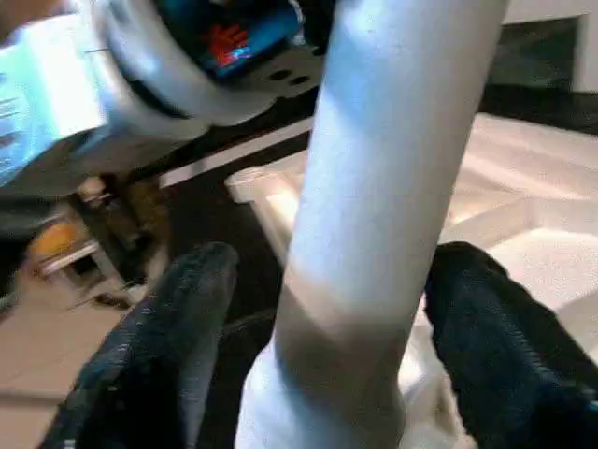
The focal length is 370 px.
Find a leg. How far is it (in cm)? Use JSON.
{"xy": [383, 215], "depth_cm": 8.1}
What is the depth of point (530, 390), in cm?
6.4
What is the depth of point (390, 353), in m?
0.092
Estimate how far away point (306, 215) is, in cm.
9.0
